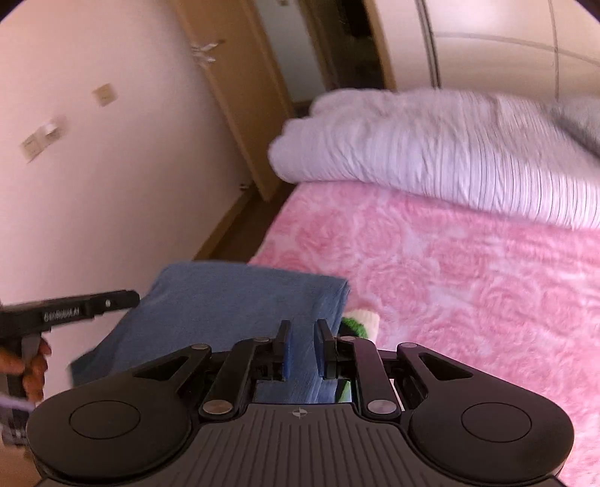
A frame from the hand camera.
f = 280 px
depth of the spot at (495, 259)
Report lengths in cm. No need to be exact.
42 centimetres.
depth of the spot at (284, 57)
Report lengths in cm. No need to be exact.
257 centimetres.
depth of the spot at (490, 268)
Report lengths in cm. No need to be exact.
41 centimetres.
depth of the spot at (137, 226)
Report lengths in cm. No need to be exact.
114 centimetres.
